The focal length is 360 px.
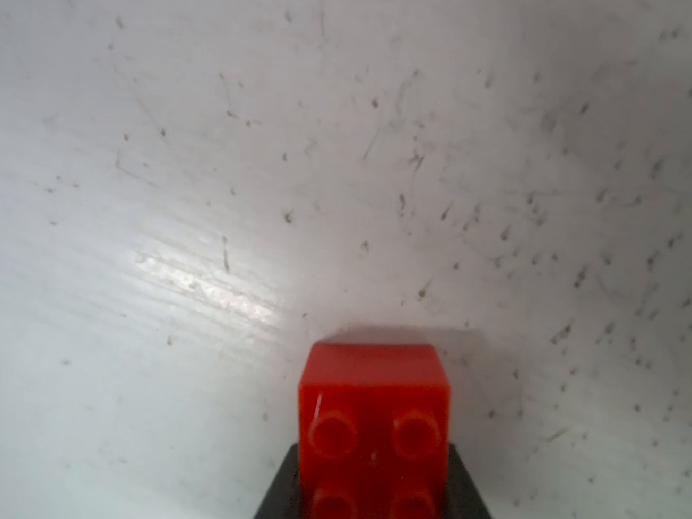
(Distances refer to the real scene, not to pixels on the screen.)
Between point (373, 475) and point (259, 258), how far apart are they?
0.052m

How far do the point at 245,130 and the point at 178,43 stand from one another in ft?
0.072

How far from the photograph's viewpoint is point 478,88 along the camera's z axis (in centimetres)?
7.9

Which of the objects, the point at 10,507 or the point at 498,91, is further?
the point at 10,507

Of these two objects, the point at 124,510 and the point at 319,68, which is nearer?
the point at 319,68

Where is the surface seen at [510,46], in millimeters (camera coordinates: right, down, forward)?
(37, -45, 77)

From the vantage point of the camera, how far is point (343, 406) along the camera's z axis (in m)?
0.074

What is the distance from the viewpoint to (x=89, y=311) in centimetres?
9.3

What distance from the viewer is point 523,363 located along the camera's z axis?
90mm

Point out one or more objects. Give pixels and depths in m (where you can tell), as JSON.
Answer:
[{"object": "counter", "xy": [221, 287], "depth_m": 0.090}, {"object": "close red lego", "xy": [373, 439]}]

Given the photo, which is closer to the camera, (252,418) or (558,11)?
(558,11)

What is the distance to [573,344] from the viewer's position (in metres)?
0.088

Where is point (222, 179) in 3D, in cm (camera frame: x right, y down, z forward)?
(-2.8, -1.7, 8.6)

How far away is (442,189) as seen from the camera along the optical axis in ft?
0.274

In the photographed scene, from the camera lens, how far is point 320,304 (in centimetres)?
9.0

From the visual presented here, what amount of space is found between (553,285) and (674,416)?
0.162 feet

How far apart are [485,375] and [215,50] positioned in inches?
3.83

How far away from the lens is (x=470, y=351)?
9.0 cm
